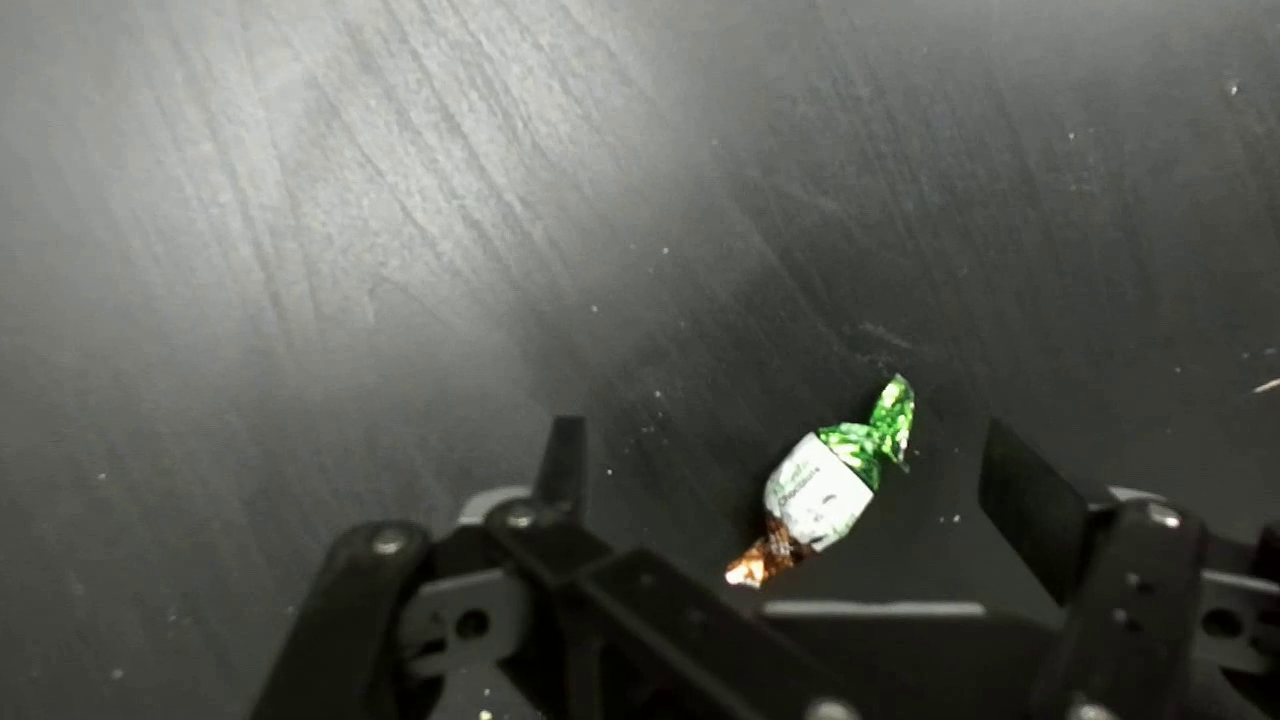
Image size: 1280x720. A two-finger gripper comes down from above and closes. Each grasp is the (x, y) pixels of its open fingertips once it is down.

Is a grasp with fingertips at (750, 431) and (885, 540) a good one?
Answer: Yes

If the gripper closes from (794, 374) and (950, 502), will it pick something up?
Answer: No

